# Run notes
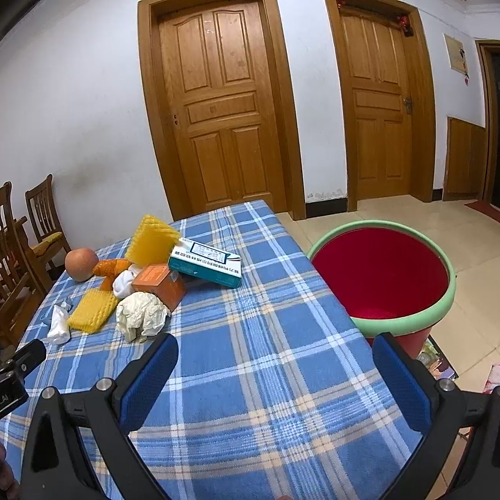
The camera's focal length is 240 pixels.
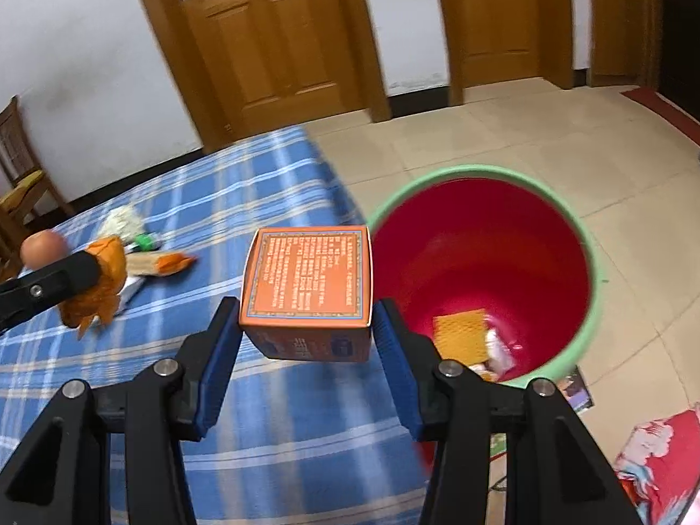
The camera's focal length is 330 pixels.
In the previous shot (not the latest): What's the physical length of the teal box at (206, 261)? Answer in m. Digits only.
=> 0.089
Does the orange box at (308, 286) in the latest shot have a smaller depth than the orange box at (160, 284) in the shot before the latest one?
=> yes
